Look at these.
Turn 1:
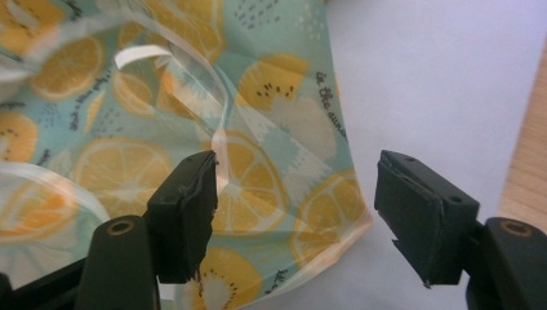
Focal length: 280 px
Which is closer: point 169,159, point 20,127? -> Looking at point 169,159 and point 20,127, the camera sits closer to point 169,159.
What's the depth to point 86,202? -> Measured from the camera, point 86,202 is 15.0 centimeters away.
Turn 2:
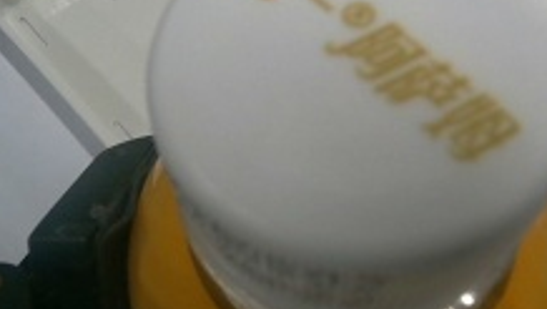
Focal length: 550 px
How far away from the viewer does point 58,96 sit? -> From where the picture was taken, point 58,96 is about 34.6 centimeters away.
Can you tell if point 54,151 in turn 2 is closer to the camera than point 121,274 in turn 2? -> nope
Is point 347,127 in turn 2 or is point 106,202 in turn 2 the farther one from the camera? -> Between point 347,127 in turn 2 and point 106,202 in turn 2, the object deeper in the scene is point 106,202 in turn 2.
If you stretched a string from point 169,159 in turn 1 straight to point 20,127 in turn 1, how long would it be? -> Between point 169,159 in turn 1 and point 20,127 in turn 1, the distance is 10.6 centimeters.
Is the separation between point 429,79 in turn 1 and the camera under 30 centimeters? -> yep
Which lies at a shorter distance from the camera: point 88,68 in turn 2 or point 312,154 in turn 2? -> Comparing point 88,68 in turn 2 and point 312,154 in turn 2, the smaller distance from the camera belongs to point 312,154 in turn 2.
